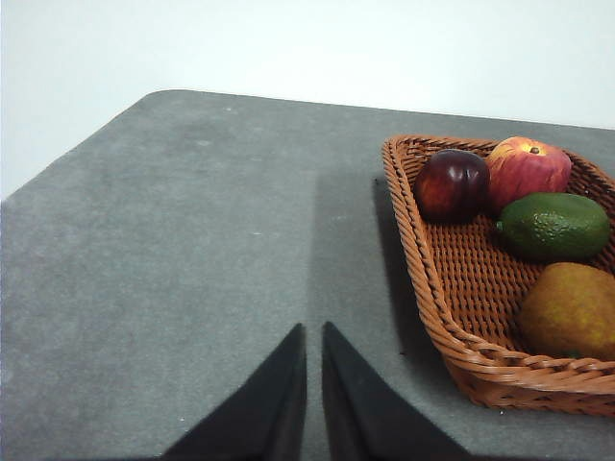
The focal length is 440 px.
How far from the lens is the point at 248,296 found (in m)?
0.307

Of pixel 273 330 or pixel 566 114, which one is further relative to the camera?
pixel 566 114

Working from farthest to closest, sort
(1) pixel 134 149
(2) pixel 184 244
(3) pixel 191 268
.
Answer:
(1) pixel 134 149 → (2) pixel 184 244 → (3) pixel 191 268

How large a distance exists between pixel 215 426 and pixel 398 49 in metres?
0.682

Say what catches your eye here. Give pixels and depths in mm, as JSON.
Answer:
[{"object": "dark purple fruit", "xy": [452, 184], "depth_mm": 362}, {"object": "green fruit", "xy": [553, 226], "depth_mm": 325}, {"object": "wicker basket", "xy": [424, 279], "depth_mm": 244}, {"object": "golden fruit", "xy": [572, 309], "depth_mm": 242}, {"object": "red apple-like fruit", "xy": [528, 169], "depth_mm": 362}]

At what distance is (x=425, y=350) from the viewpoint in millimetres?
277

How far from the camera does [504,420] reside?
0.786 feet

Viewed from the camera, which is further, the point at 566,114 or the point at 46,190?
the point at 566,114

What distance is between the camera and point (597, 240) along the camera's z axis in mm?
326

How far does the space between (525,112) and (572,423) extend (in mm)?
597

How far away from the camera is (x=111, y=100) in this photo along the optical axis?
2.330ft

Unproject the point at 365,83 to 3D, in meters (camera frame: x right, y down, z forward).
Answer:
(0.081, -0.235, 0.693)

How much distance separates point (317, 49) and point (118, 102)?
1.092 feet

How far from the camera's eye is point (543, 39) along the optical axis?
2.141ft

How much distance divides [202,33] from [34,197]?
37.9 centimetres

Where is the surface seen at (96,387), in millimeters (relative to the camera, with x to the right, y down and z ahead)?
(-118, 85, 237)

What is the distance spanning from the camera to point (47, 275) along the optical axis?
0.310m

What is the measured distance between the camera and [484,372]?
7.75 inches
